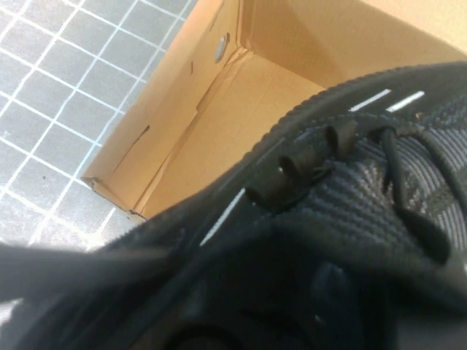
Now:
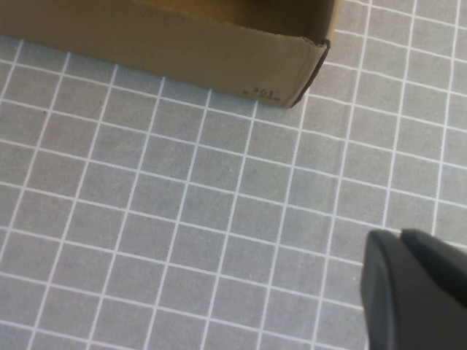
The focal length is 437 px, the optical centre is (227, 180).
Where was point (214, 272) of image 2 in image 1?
out of view
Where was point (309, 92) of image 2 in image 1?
out of view
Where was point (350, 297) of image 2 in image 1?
out of view
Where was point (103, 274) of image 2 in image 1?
out of view
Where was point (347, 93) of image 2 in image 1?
out of view
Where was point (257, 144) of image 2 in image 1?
out of view
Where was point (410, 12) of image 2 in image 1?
out of view
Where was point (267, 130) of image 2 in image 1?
out of view
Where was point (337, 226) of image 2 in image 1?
out of view
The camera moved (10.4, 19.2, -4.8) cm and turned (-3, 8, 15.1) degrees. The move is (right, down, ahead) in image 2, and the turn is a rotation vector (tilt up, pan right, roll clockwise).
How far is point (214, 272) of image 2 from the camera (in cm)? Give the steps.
Same point in image 1: out of view, so can't triangulate
Depth by eye: about 40.8 cm
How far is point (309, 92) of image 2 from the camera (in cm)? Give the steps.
Same point in image 1: out of view, so can't triangulate
Depth by eye: about 45.6 cm
